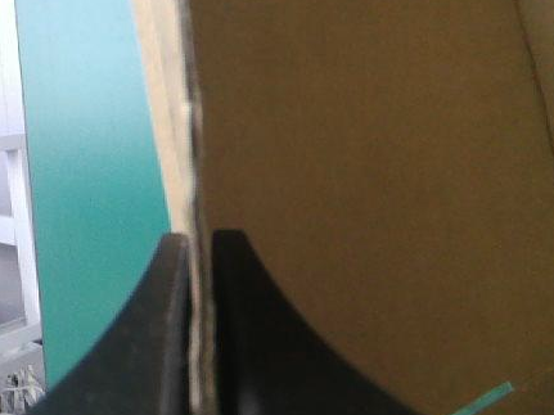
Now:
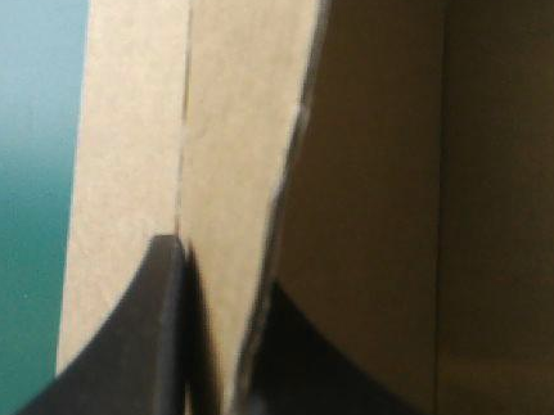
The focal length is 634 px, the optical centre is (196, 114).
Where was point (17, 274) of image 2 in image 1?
hidden
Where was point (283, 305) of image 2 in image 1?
on the gripper
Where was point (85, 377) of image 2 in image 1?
on the gripper
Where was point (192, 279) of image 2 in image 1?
on the gripper
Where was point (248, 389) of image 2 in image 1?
on the gripper
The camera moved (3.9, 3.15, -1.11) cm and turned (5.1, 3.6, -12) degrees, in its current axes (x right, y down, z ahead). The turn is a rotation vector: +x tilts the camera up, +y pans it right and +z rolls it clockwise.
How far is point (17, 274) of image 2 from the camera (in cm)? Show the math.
Match in image 1: hidden, so can't triangulate
Depth by eye: about 39.1 cm
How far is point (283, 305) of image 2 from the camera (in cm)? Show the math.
Match in image 1: it moves with the camera, so can't triangulate
Depth by eye: about 8.9 cm
